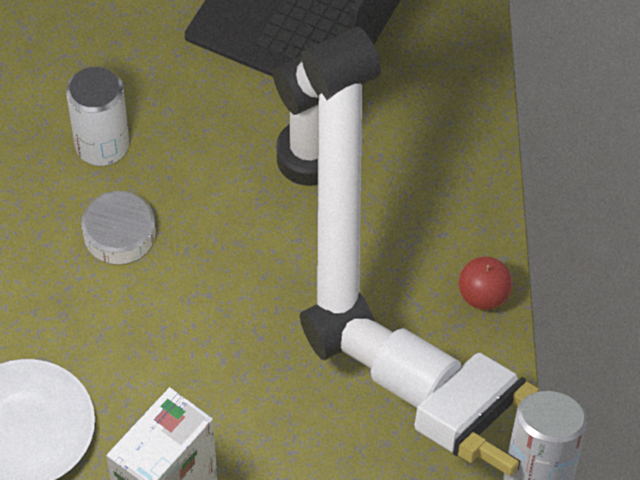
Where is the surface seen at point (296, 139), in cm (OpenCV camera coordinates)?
(-2.8, -11.8, 256.6)

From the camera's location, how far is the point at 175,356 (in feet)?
8.187

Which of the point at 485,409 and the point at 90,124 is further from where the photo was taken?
the point at 90,124

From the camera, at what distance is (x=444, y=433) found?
231.6cm

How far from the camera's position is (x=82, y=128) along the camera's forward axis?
2561mm

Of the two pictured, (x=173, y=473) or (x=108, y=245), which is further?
(x=108, y=245)

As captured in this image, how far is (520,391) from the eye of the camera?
2.366 meters

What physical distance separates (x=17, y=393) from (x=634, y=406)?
3.577 ft

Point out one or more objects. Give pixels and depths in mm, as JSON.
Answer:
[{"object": "can", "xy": [118, 227], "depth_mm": 2542}]

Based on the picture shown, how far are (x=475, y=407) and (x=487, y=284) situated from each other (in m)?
0.204

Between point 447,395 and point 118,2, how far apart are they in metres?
0.737

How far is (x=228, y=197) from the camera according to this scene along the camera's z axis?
260.6 centimetres

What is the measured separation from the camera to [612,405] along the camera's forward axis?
125.84 inches

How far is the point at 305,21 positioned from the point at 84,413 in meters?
0.602

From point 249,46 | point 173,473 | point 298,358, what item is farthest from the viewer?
point 249,46

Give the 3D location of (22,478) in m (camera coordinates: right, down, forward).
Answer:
(-0.328, 0.263, 2.402)

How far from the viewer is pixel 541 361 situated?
323.2cm

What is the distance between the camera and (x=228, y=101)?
2678mm
